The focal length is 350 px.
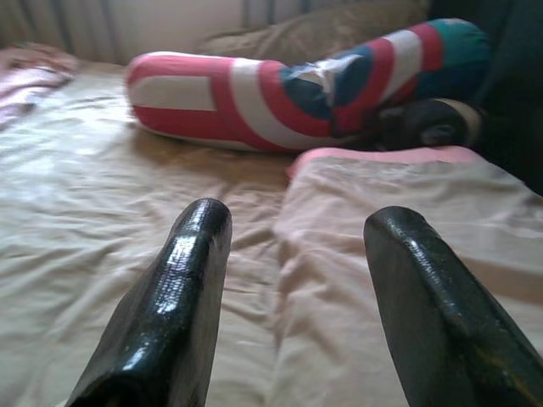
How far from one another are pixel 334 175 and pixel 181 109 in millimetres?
425

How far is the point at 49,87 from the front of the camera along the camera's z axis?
105.6cm

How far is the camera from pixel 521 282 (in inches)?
12.85

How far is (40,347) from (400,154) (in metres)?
0.619

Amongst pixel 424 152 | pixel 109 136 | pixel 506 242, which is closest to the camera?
pixel 506 242

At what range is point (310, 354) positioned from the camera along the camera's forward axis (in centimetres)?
28.6

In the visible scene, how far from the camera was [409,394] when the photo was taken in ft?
0.252

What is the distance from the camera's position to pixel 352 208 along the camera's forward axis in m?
0.459

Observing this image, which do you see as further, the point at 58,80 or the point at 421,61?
the point at 58,80

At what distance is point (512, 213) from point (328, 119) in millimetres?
409

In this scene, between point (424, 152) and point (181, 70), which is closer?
point (424, 152)

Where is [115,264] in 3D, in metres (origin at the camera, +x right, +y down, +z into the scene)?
(-0.222, 0.087, 0.475)

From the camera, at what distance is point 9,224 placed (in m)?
0.529

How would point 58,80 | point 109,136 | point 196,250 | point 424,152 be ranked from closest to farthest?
point 196,250 → point 424,152 → point 109,136 → point 58,80

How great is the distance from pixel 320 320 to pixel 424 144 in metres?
0.498

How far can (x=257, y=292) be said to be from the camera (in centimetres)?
45.6

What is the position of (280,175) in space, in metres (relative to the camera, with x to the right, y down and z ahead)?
(0.015, -0.059, 0.750)

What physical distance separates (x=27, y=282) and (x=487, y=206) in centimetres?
61.9

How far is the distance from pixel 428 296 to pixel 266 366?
341mm

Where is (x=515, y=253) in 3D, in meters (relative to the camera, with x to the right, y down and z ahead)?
(0.270, 0.057, 0.373)

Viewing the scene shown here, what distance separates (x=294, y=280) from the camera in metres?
0.365

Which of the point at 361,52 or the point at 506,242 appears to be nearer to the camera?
the point at 506,242

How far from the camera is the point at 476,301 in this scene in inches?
2.41
